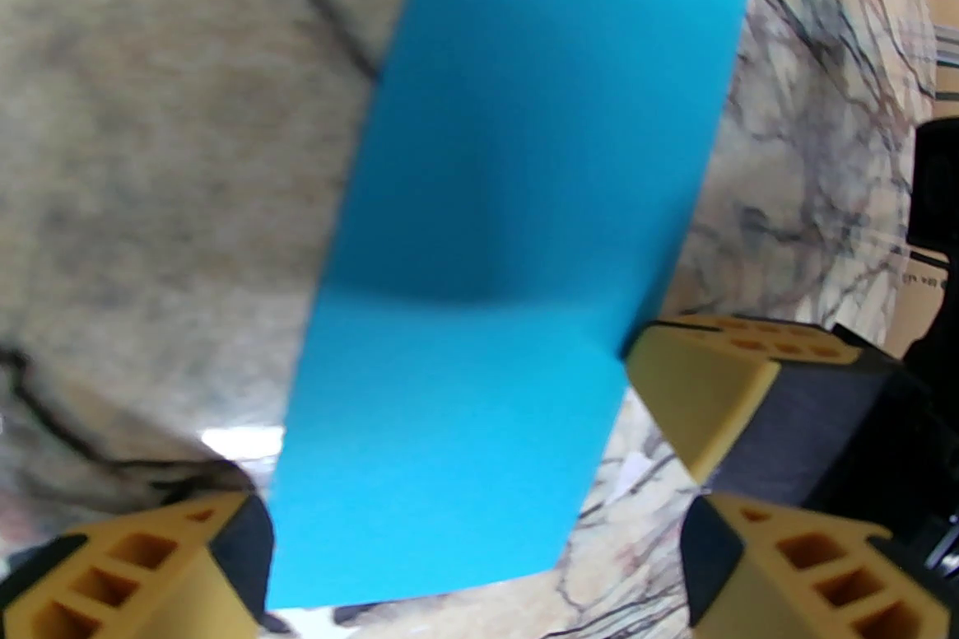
### Robot self-check: advance 8 centimeters in gripper direction; still short of the blue sheet at pixel x=550, y=100? True or false?
False

### Test item: indicate whether the blue sheet at pixel x=550, y=100 is located left or right of the gripper.
right

### From the wrist camera's point of view, how high or low is the blue sheet at pixel x=550, y=100 relative to the gripper's aim, in centimeters? Round it. Count up as positive.
+6

